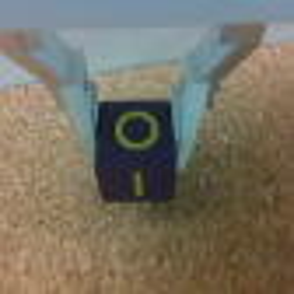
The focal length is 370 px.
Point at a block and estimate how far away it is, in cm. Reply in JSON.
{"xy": [134, 155], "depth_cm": 16.7}
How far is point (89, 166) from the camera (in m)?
0.231
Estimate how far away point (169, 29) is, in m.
0.271
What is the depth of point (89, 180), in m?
0.225
